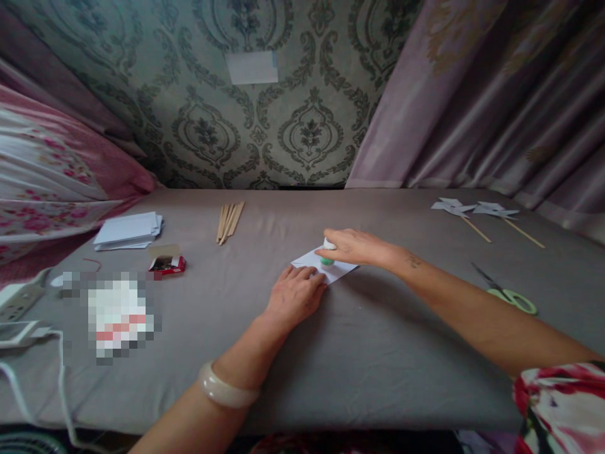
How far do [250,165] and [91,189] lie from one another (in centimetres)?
47.6

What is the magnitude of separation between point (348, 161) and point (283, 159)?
9.72 inches

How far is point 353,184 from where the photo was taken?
76.2cm

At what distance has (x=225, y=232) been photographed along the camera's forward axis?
1.622 feet

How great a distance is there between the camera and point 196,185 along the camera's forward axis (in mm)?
865

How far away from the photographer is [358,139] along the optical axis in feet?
2.340

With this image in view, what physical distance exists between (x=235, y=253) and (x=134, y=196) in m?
0.479

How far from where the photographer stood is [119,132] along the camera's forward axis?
590mm

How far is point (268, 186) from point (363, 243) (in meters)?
0.678

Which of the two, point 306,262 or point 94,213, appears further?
point 94,213

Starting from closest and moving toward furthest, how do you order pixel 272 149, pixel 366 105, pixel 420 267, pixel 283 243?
pixel 420 267
pixel 283 243
pixel 366 105
pixel 272 149

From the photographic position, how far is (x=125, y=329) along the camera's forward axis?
0.320m

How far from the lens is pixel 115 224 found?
48.4cm

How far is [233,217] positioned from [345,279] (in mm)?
361

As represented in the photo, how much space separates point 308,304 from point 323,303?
5.3 centimetres

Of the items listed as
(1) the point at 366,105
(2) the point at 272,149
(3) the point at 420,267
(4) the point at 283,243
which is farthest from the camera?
(2) the point at 272,149

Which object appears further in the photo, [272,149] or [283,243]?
[272,149]

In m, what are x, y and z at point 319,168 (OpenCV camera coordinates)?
(0.065, -0.304, 0.804)

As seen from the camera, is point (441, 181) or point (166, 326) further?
point (441, 181)

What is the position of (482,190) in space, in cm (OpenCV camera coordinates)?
(69.2, -18.3, 81.1)

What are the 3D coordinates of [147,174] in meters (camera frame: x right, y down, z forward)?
(-0.520, -0.230, 0.665)

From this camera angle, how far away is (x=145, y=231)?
0.458 meters

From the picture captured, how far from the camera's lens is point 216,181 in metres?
0.840
